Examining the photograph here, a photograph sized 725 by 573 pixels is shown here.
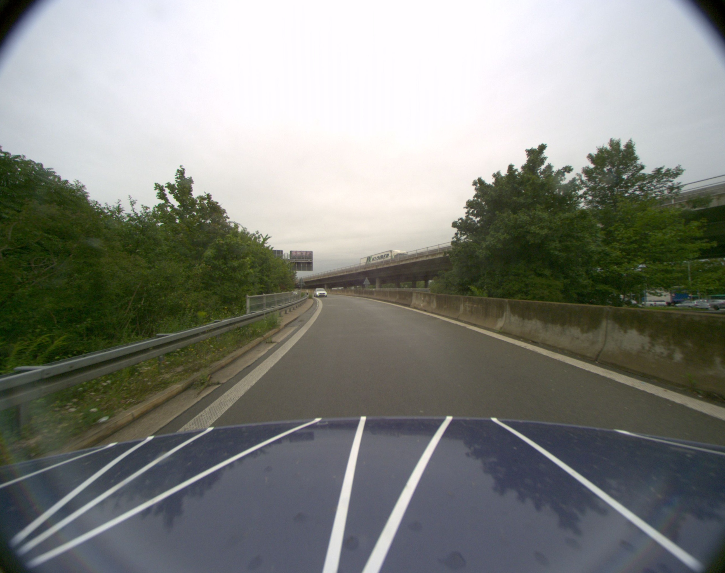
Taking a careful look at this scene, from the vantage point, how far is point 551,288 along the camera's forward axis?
30.1ft

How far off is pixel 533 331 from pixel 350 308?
46.8 ft

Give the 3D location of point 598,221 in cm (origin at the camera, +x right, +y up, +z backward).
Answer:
(1135, 329, -1232)

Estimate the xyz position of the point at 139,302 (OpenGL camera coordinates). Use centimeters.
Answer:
(-623, -38, -707)

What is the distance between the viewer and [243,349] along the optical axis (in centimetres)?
683

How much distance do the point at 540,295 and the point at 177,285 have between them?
12272 mm

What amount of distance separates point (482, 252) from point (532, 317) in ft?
16.9

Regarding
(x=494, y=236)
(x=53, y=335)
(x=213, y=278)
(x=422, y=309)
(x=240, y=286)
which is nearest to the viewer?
(x=53, y=335)

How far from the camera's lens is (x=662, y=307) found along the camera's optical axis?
138ft

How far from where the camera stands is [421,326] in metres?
10.5

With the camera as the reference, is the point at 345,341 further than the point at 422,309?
No

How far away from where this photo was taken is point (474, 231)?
1309 centimetres

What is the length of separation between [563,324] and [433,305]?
27.3 ft

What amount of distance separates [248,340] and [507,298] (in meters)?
9.76

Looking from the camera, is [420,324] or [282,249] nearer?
[420,324]

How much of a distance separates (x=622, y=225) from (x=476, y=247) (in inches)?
335

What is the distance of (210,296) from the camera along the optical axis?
1019cm

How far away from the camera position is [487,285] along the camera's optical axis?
442 inches

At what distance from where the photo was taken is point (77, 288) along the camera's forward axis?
649 cm

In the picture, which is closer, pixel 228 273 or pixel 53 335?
pixel 53 335

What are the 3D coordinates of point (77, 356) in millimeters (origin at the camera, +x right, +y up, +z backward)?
(-5749, -1337, -5118)

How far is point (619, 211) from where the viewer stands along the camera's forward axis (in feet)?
36.9

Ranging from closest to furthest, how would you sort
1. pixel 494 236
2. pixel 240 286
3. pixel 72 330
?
pixel 72 330, pixel 494 236, pixel 240 286
